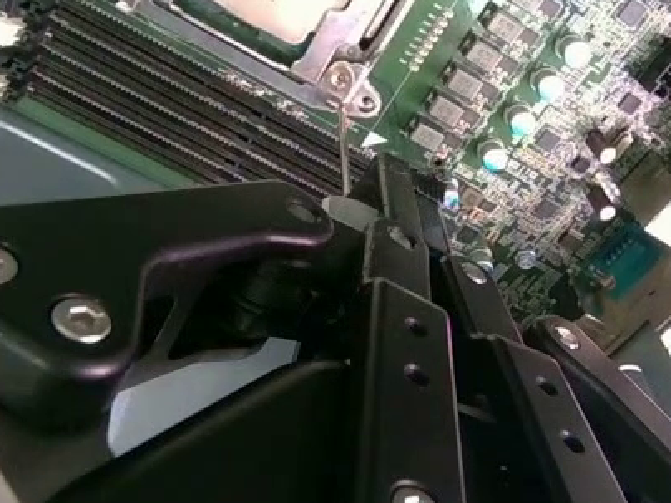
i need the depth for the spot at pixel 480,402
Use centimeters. Somewhere near 9.8cm.
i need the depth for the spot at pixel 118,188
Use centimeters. Somewhere near 22.5cm.
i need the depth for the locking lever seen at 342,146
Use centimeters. Somewhere near 21.7cm.
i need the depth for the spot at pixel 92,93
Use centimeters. Somewhere near 21.4cm.
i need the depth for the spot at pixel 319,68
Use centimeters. Somewhere near 20.1cm.
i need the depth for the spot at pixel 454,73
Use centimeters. Somewhere near 20.0cm.
